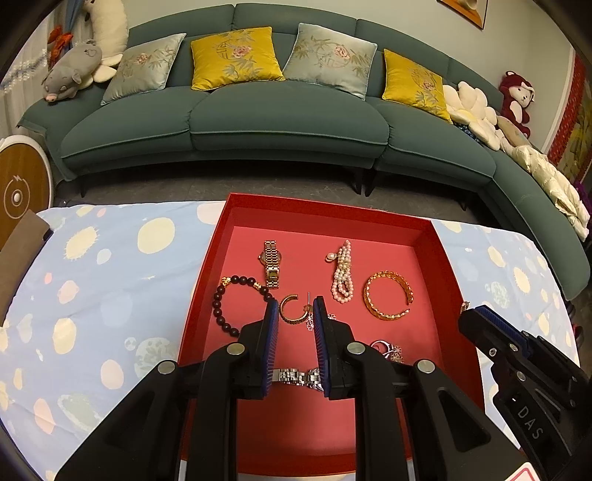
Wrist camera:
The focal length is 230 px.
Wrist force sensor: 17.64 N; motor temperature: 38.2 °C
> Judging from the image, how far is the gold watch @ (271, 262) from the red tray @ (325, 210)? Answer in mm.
79
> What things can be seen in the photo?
A box of watches, bracelets and other jewellery on a spotted tablecloth, with a sofa, cushions and plush toys behind it, and a black gripper in front.
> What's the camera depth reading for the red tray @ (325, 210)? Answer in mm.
242
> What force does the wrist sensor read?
17.64 N
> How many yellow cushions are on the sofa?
Two
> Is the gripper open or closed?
Open
